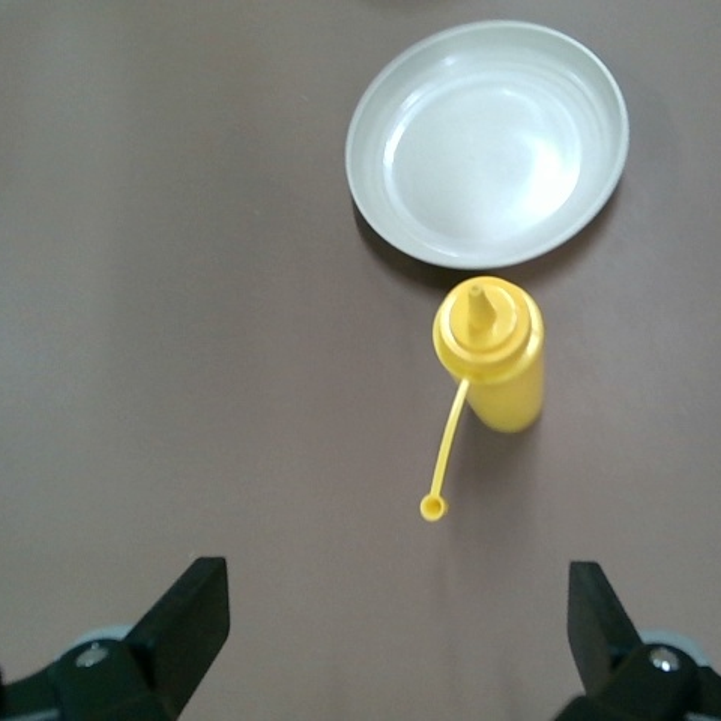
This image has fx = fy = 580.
Q1. How far apart are the jaw tips and the yellow squeeze bottle at (487, 329)? Reply in plain English.
A1. The yellow squeeze bottle at (487, 329) lies roughly 10.7cm from the fingertips.

